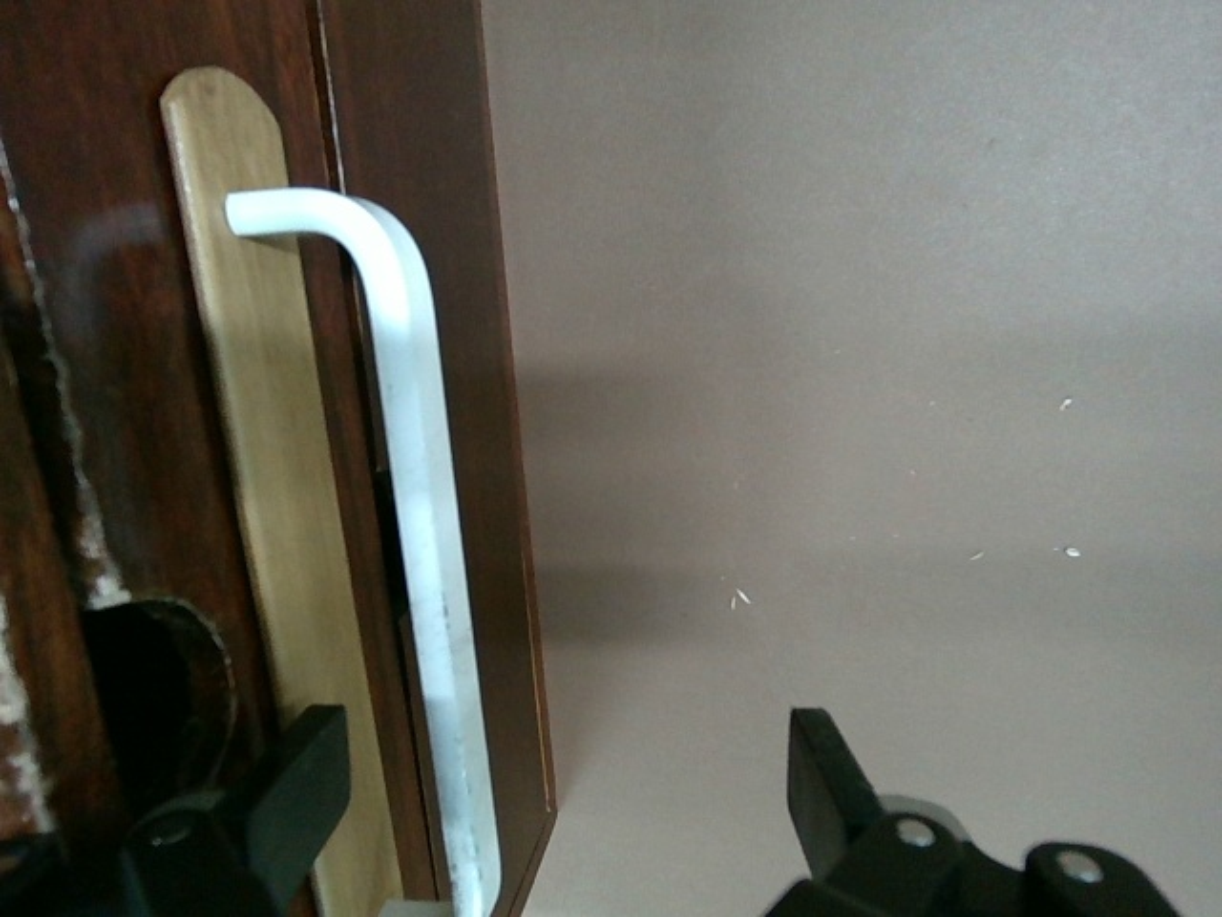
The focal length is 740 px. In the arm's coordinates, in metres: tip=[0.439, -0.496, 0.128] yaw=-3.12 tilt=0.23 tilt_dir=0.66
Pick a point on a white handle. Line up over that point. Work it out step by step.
White handle: pixel (384, 249)
Going straight down, the gripper lands at: (655, 544)
Gap right in the image ≈ -0.025 m
Gap up in the image ≈ 0.107 m
Image right, in the arm's axes = (cos(yaw), sin(yaw)) = (cos(-3.12), sin(-3.12)) = (-1.000, -0.022)
Image up, in the arm's axes = (-sin(yaw), cos(yaw)) = (0.022, -1.000)
Move = gap right × image right + gap up × image up = -0.025 × (-1.000, -0.022) + 0.107 × (0.022, -1.000) = (0.027, -0.106) m
Target = tip + move = (0.439, -0.496) + (0.027, -0.106) = (0.466, -0.602) m
Distance to move = √(0.027² + (-0.106)²) = 0.109 m
Lined up before the move (within 0.02 m)? 0.109 ≥ 0.02, so no
